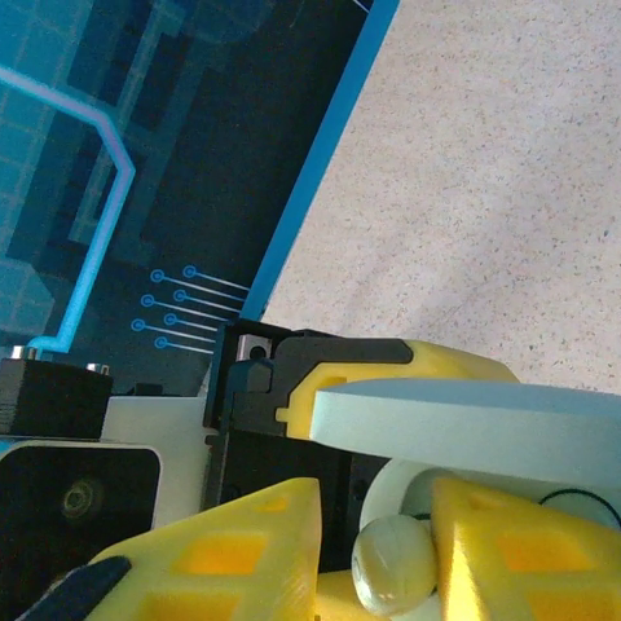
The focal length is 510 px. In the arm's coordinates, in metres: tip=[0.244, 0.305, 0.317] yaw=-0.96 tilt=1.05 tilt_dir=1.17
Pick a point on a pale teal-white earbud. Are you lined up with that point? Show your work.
Pale teal-white earbud: pixel (392, 564)
Going straight down, the gripper lands at: (407, 503)
Gap right in the picture ≈ 0.010 m, after correcting for the viewing angle (in raw pixels, the point is left of the landing spot)
Gap up in the picture ≈ -0.009 m
Picture right, in the arm's axes = (cos(yaw), sin(yaw)) = (cos(-0.96), sin(-0.96)) = (0.574, -0.819)
Picture up, in the arm's axes = (-sin(yaw), cos(yaw)) = (0.819, 0.574)
Move = gap right × picture right + gap up × picture up = 0.010 × (0.574, -0.819) + (-0.009) × (0.819, 0.574) = (-0.002, -0.013) m
Goal = tip + move = (0.244, 0.305) + (-0.002, -0.013) = (0.242, 0.292) m
Length of the move = √((-0.002)² + (-0.013)²) = 0.013 m
Lined up (within 0.02 m)? 0.013 < 0.02, so yes
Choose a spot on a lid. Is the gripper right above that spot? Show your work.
Lid: pixel (509, 434)
Going straight down, the gripper lands at: (407, 503)
Gap right in the picture ≈ 0.038 m
Gap up in the picture ≈ 0.007 m
Picture right, in the arm's axes = (cos(yaw), sin(yaw)) = (cos(-0.96), sin(-0.96)) = (0.574, -0.819)
Picture up, in the arm's axes = (-sin(yaw), cos(yaw)) = (0.819, 0.574)
Move = gap right × picture right + gap up × picture up = 0.038 × (0.574, -0.819) + 0.007 × (0.819, 0.574) = (0.028, -0.027) m
Goal = tip + move = (0.244, 0.305) + (0.028, -0.027) = (0.272, 0.278) m
Length of the move = √(0.028² + (-0.027)²) = 0.039 m
Lined up (within 0.02 m)? 0.039 ≥ 0.02, so no
